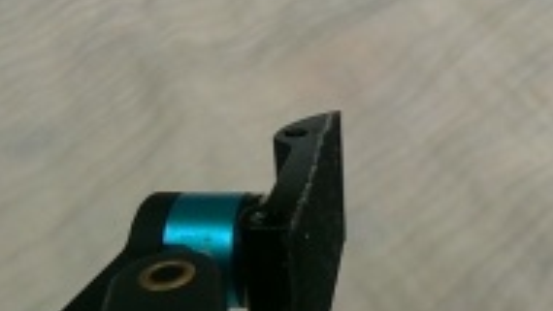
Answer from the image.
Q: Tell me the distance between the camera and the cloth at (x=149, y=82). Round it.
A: Estimated at 24 centimetres.
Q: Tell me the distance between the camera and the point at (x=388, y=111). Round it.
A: Estimated at 21 centimetres.
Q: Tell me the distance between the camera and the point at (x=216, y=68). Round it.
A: Estimated at 24 centimetres.
